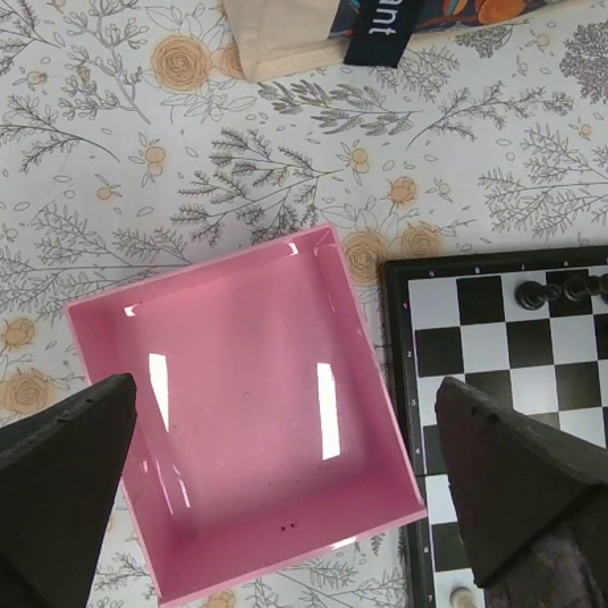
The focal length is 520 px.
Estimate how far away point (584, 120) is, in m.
0.371
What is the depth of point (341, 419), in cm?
34.4
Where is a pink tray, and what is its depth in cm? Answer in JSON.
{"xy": [267, 459], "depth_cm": 33.9}
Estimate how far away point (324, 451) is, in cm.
34.2
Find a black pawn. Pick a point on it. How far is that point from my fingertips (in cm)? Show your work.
Where the fingertips would meet: at (282, 389), depth ≈ 14.9 cm
Black pawn: at (532, 294), depth ≈ 33.9 cm
Forward = object depth − fingertip depth = 33.9 − 14.9 = 19.0 cm
Right of the fingertips ≈ 16.3 cm
Down from the fingertips ≈ -3.8 cm
Straight-line distance = √(forward² + right² + down²) = √(19.0² + 16.3² + (-3.8)²) = 25.3 cm
